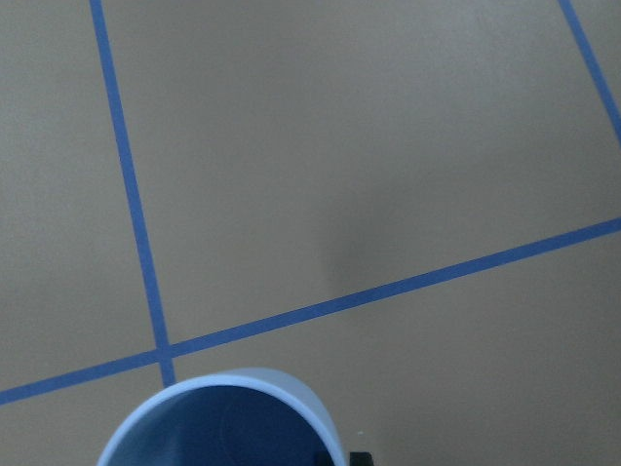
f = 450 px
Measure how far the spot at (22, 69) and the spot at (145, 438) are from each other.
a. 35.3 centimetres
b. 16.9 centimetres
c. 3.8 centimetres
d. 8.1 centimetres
a

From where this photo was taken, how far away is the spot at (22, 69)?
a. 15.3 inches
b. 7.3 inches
a

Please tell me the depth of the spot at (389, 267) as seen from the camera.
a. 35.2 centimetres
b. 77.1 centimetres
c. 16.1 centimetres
a

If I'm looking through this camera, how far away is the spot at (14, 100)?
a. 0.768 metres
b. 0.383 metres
b

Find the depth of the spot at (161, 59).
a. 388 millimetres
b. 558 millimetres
a

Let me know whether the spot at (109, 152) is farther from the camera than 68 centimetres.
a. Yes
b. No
b

